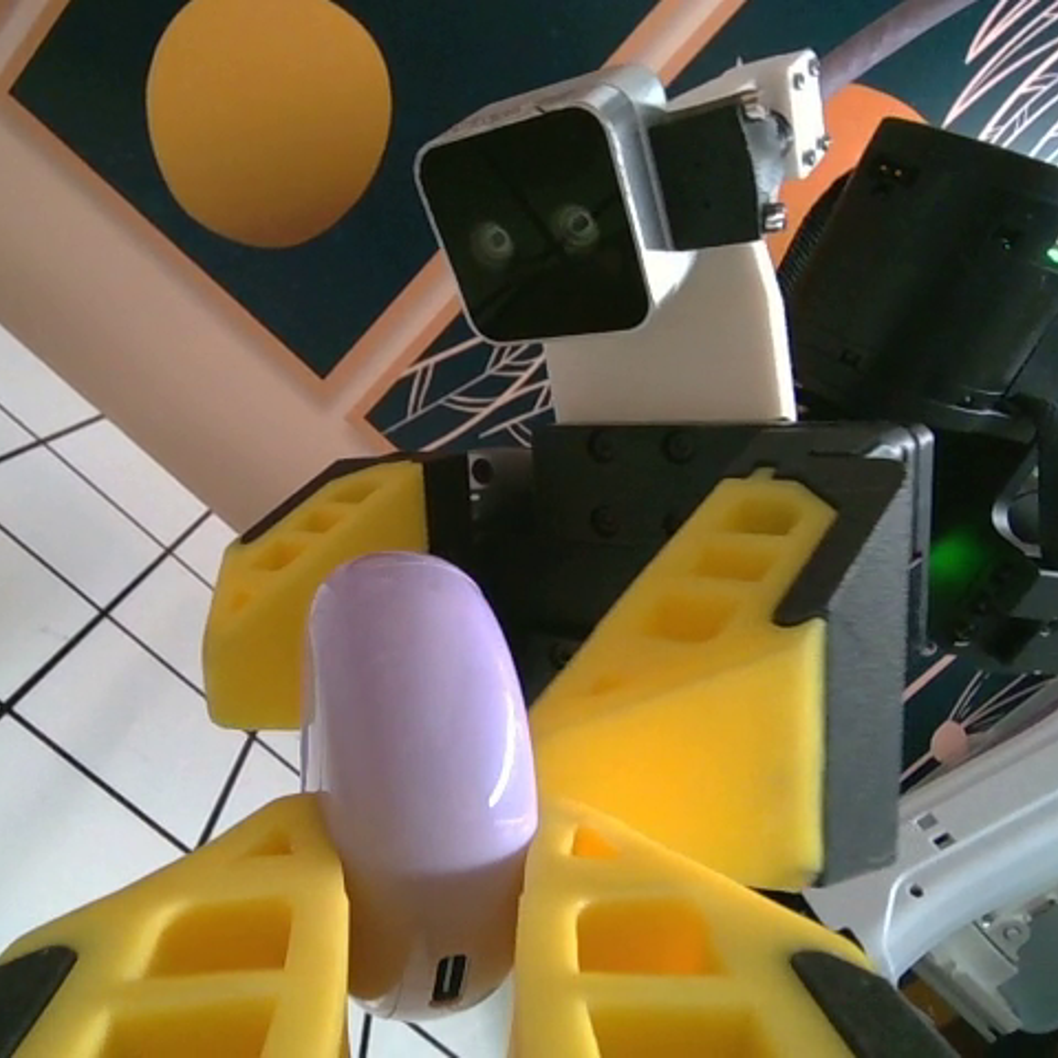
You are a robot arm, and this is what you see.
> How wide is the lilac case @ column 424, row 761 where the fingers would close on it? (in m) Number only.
0.02
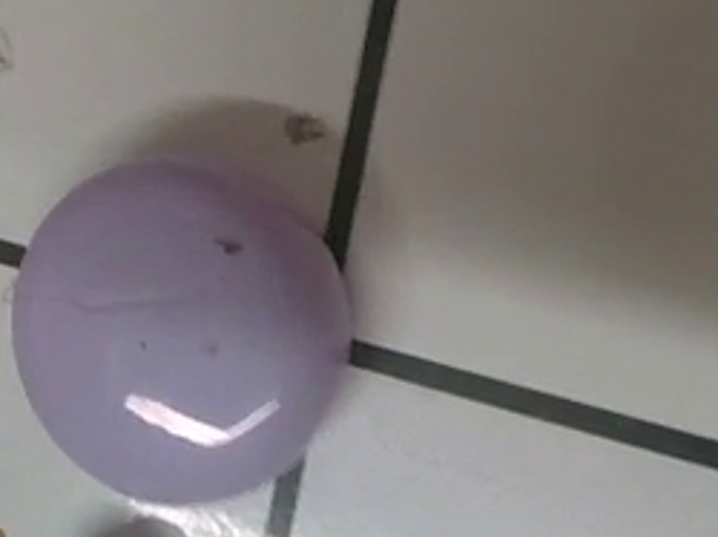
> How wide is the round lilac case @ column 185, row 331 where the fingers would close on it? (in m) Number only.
0.05
